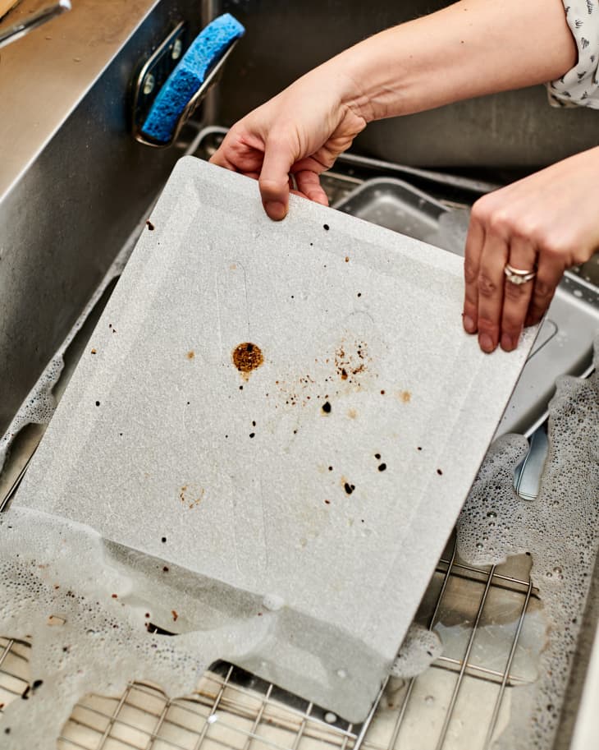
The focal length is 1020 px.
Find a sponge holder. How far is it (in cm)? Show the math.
Location: (157, 80)
Opposite edges: (134, 138), (185, 25)
Size in pixels = sqrt((185 - 134)**2 + (138 - 25)**2) = 124 px
Real size ~ 9.7 cm
Distance = focal length * real size / size in pixels = 1020 * 9.7 / 124 = 79.8 cm
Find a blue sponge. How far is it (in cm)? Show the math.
Location: (190, 75)
Opposite edges: (149, 136), (231, 16)
Size in pixels = sqrt((231 - 149)**2 + (136 - 16)**2) = 145 px
Real size ~ 11.3 cm
Distance = focal length * real size / size in pixels = 1020 * 11.3 / 145 = 79.5 cm
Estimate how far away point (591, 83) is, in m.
0.726
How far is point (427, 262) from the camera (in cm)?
67.3
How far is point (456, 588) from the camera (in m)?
0.703
